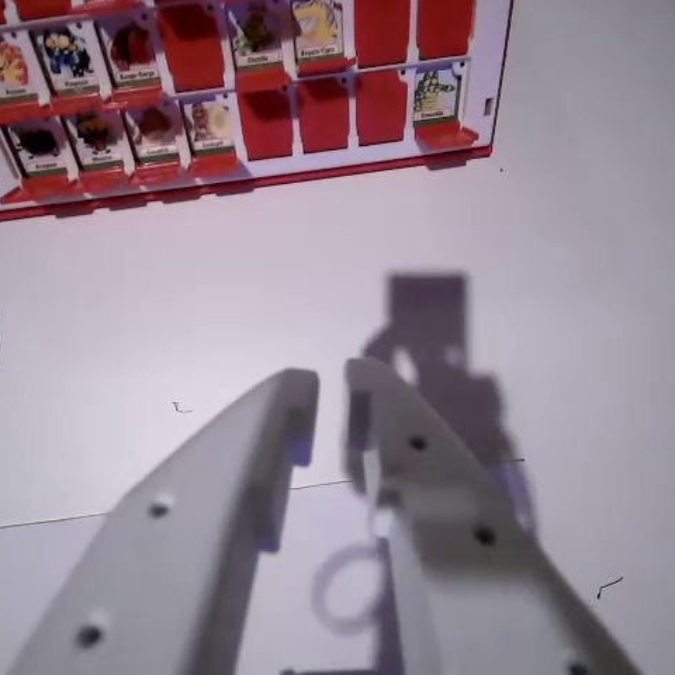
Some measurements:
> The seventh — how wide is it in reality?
about 2.7 cm
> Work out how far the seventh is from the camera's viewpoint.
about 26.4 cm
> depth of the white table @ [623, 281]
about 28.1 cm
